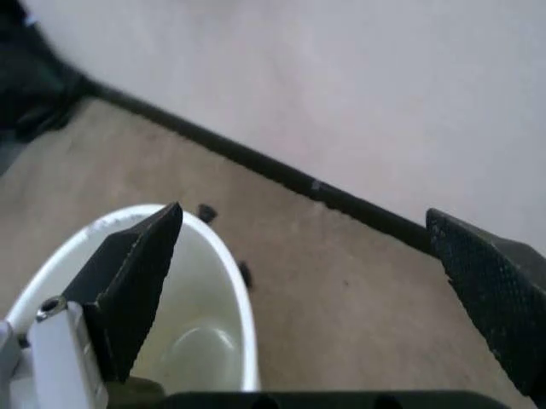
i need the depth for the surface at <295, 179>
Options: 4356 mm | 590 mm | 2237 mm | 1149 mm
590 mm
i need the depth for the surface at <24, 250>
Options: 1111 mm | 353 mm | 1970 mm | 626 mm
626 mm
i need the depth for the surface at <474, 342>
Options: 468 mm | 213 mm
468 mm
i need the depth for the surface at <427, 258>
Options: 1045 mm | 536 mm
536 mm
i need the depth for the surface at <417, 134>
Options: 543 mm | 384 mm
384 mm
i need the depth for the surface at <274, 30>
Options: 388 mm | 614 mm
388 mm
